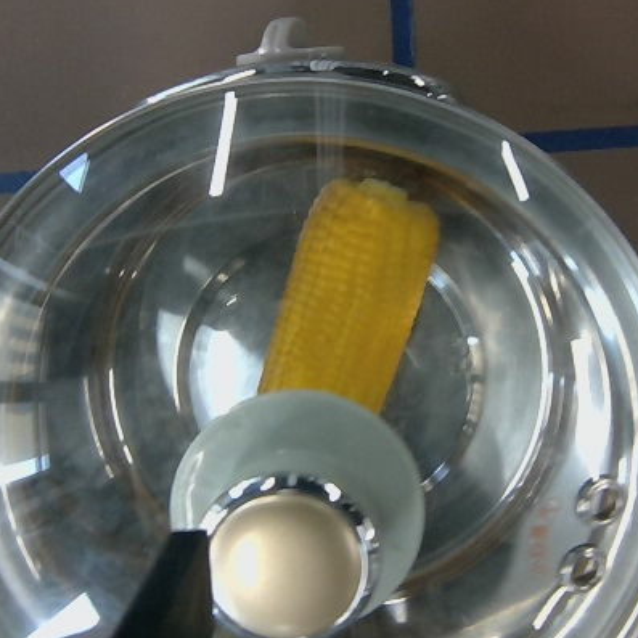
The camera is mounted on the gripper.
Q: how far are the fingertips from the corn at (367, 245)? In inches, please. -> 4.7 inches
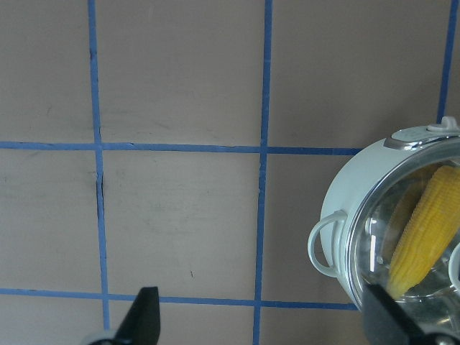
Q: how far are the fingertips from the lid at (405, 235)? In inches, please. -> 12.7 inches
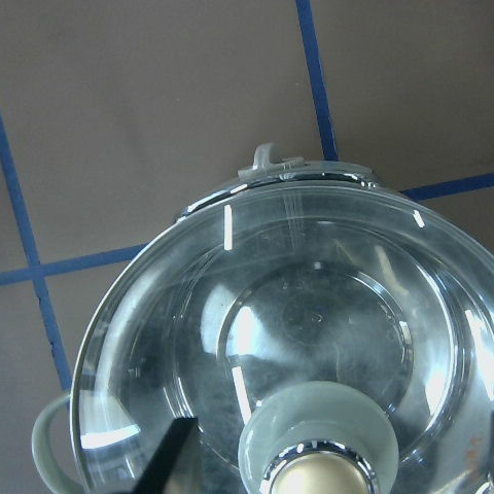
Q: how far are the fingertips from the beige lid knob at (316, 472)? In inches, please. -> 1.2 inches
